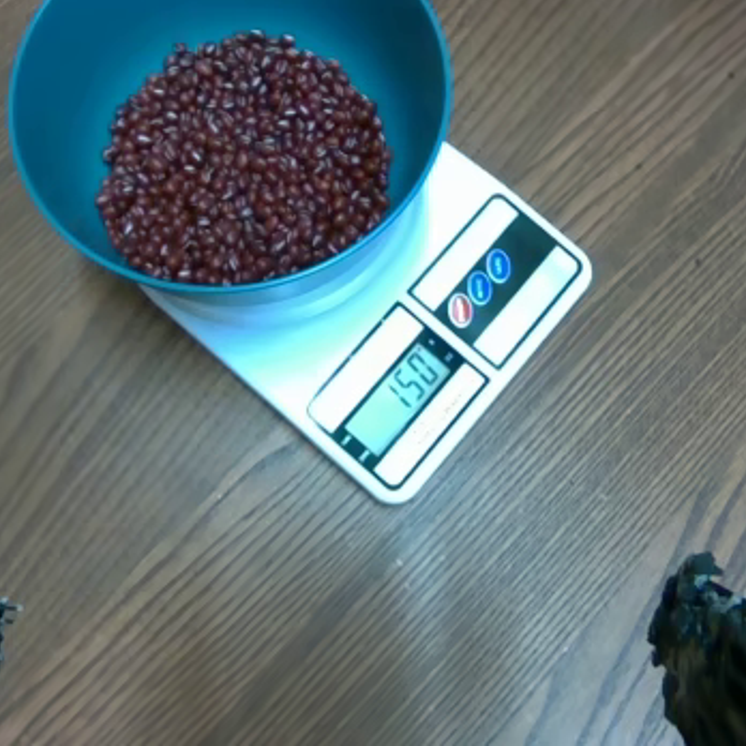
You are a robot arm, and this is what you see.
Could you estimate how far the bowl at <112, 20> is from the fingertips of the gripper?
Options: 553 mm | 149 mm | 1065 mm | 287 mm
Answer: 287 mm
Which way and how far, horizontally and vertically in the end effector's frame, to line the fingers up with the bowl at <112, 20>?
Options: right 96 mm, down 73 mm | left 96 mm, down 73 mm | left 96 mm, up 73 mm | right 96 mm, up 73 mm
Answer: left 96 mm, up 73 mm
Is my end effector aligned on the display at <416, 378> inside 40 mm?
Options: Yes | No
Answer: No
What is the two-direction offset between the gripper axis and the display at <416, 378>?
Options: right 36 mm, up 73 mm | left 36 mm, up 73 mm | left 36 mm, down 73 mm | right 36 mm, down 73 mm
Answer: right 36 mm, down 73 mm
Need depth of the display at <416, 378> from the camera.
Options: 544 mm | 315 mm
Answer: 315 mm
